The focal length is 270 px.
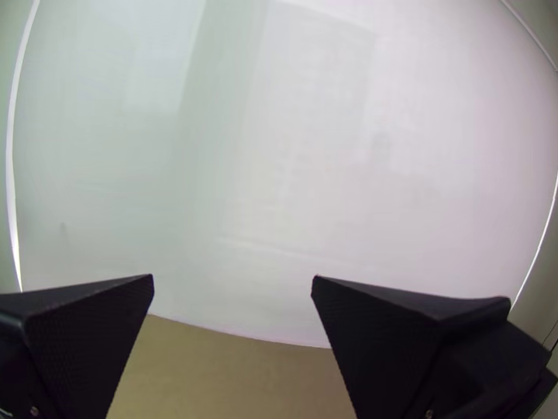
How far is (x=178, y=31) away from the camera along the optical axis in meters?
0.414

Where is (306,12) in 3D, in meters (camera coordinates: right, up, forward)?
(0.074, 0.392, 0.431)

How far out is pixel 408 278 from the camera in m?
0.624

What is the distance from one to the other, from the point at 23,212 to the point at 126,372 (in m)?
0.501

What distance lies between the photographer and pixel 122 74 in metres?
0.422

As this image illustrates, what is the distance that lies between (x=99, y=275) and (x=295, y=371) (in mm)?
521

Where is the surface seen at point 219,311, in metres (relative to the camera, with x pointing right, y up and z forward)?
(-0.132, -0.239, 0.584)

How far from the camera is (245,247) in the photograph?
1.801 feet

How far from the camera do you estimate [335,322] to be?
0.292ft

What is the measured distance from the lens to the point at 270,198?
52.8cm

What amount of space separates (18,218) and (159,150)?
485 millimetres

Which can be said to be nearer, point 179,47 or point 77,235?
point 179,47

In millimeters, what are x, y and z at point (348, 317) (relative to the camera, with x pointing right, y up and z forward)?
(24, -35, 81)

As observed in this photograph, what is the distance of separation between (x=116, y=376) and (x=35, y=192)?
26.75 inches

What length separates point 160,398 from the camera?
0.360 metres

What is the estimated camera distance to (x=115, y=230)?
507 mm

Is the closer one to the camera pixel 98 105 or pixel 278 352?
pixel 98 105

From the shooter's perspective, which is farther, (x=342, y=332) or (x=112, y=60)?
(x=112, y=60)

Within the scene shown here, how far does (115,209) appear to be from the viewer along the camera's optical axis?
0.496 meters

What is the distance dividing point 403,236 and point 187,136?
525 mm

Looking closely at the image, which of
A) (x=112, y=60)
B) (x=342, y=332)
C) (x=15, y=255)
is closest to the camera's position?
(x=342, y=332)

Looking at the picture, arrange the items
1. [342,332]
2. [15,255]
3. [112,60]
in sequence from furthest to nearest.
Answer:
[15,255] > [112,60] > [342,332]

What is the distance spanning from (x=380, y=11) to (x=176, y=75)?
46.4cm
